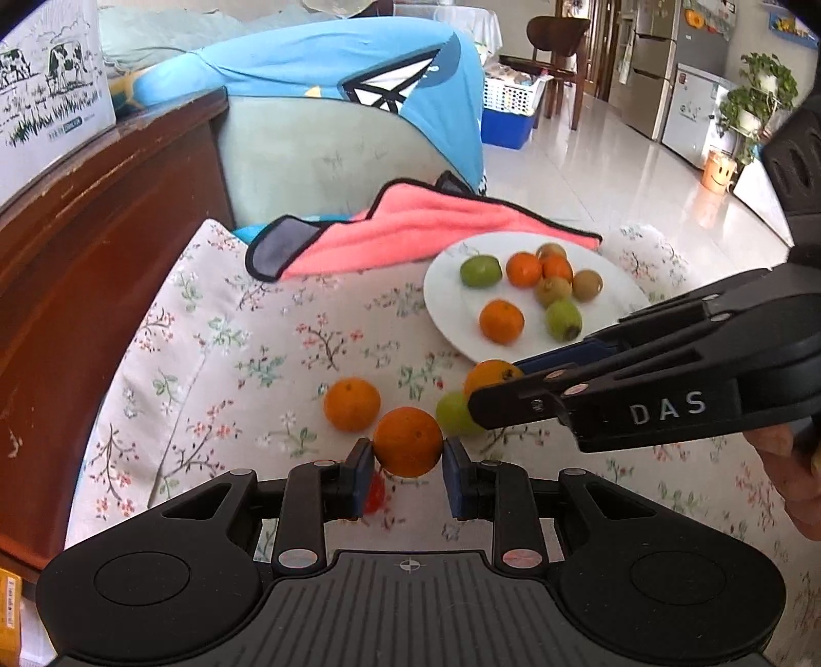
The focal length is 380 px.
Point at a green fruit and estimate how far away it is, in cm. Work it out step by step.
Pixel: (480, 272)
Edge pixels: (481, 255), (481, 288)
Span in pixels = 288 - 255 = 33 px
Actual span: about 2.8 cm
Depth = focal length * actual span / span in pixels = 380 * 2.8 / 33 = 32.2 cm
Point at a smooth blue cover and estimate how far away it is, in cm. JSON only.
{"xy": [334, 59], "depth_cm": 30.7}
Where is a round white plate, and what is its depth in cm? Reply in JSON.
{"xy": [454, 307], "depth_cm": 29.7}
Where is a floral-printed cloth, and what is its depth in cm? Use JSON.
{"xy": [226, 371], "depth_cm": 26.4}
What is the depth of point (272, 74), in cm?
31.3
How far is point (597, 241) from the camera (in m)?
0.365
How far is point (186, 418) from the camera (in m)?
0.235
